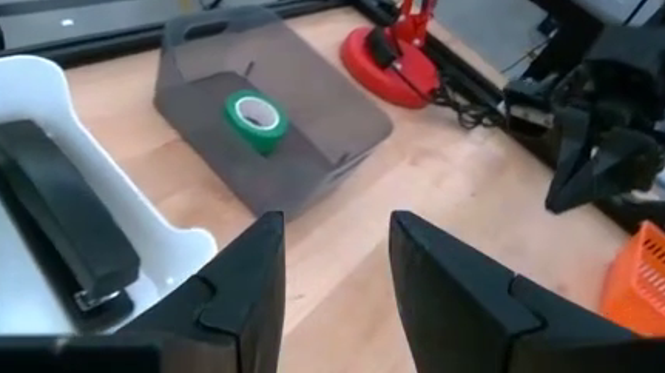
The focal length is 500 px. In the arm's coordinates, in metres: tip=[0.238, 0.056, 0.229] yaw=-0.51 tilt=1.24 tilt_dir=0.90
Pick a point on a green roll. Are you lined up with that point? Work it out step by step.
Green roll: at (253, 117)
Going straight down, the gripper lands: below the image
Error right in the image: about 0.048 m
Error up in the image: about 0.299 m
Image right, in the arm's axes = (cos(yaw), sin(yaw)) = (cos(-0.51), sin(-0.51)) = (0.873, -0.488)
Image up, in the arm's axes = (-sin(yaw), cos(yaw)) = (0.488, 0.873)
Move = error right * image right + error up * image up = 0.048 * (0.873, -0.488) + 0.299 * (0.488, 0.873) = (0.188, 0.238) m
Target = tip + move = (0.238, 0.056) + (0.188, 0.238) = (0.426, 0.294) m
Length of the move = sqrt(0.188^2 + 0.238^2) = 0.303 m
Lined up (within 0.02 m)? 0.303 >= 0.02, so no
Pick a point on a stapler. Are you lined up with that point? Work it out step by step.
Stapler: at (59, 215)
Going straight down, the gripper lands: below the image
Error right in the image: about -0.073 m
Error up in the image: about 0.118 m
Image right, in the arm's axes = (cos(yaw), sin(yaw)) = (cos(-0.51), sin(-0.51)) = (0.873, -0.488)
Image up, in the arm's axes = (-sin(yaw), cos(yaw)) = (0.488, 0.873)
Move = error right * image right + error up * image up = -0.073 * (0.873, -0.488) + 0.118 * (0.488, 0.873) = (-0.006, 0.139) m
Target = tip + move = (0.238, 0.056) + (-0.006, 0.139) = (0.232, 0.195) m
Length of the move = sqrt((-0.006)^2 + 0.139^2) = 0.139 m
Lined up (within 0.02 m)? 0.139 >= 0.02, so no
